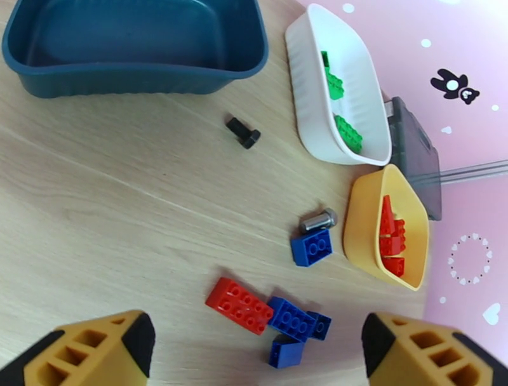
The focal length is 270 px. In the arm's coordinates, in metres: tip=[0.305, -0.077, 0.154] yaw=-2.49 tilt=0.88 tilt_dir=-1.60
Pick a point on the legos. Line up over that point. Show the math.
Legos: at (240, 305)
Spot straight below the gripper: (151, 278)
Gap right in the picture ~ 0.078 m
Gap up in the picture ~ -0.025 m
Picture right, in the arm's axes = (cos(yaw), sin(yaw)) = (cos(-2.49), sin(-2.49)) = (-0.795, -0.606)
Picture up, in the arm's axes = (-sin(yaw), cos(yaw)) = (0.606, -0.795)
Move = gap right * picture right + gap up * picture up = 0.078 * (-0.795, -0.606) + (-0.025) * (0.606, -0.795) = (-0.077, -0.027) m
Target = tip + move = (0.305, -0.077) + (-0.077, -0.027) = (0.228, -0.104) m
Distance to move = sqrt((-0.077)**2 + (-0.027)**2) = 0.082 m
Lined up before the move (within 0.02 m)? 0.082 >= 0.02, so no
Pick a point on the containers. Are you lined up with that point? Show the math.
Containers: at (127, 79)
Spot straight below the gripper: (151, 278)
Gap right in the picture ~ -0.045 m
Gap up in the picture ~ 0.149 m
Picture right, in the arm's axes = (cos(yaw), sin(yaw)) = (cos(-2.49), sin(-2.49)) = (-0.795, -0.606)
Picture up, in the arm's axes = (-sin(yaw), cos(yaw)) = (0.606, -0.795)
Move = gap right * picture right + gap up * picture up = -0.045 * (-0.795, -0.606) + 0.149 * (0.606, -0.795) = (0.126, -0.091) m
Target = tip + move = (0.305, -0.077) + (0.126, -0.091) = (0.431, -0.168) m
Distance to move = sqrt(0.126**2 + (-0.091)**2) = 0.155 m
Lined up (within 0.02 m)? 0.155 >= 0.02, so no
